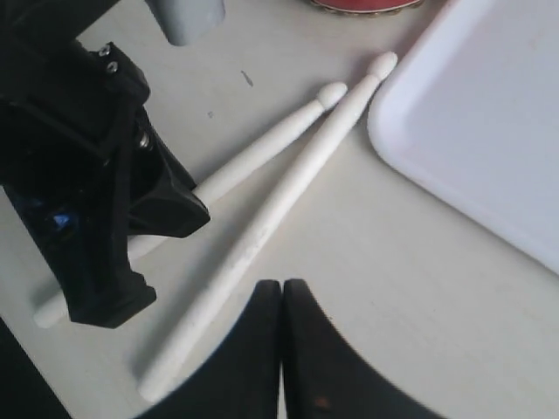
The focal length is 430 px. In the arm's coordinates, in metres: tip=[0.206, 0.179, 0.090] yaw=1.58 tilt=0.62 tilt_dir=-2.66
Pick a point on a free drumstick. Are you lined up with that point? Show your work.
Free drumstick: pixel (271, 219)
Spot straight below the gripper: (343, 294)
Error right in the picture ≈ -0.041 m
Error up in the picture ≈ 0.040 m
Picture right, in the arm's axes = (cos(yaw), sin(yaw)) = (cos(1.58), sin(1.58)) = (-0.009, 1.000)
Picture up, in the arm's axes = (-sin(yaw), cos(yaw)) = (-1.000, -0.009)
Move = error right × picture right + error up × picture up = -0.041 × (-0.009, 1.000) + 0.040 × (-1.000, -0.009) = (-0.040, -0.041) m
Target = tip + move = (0.206, 0.179) + (-0.040, -0.041) = (0.166, 0.138) m
Distance to move = √((-0.040)² + (-0.041)²) = 0.057 m
Lined up (within 0.02 m)? 0.057 ≥ 0.02, so no
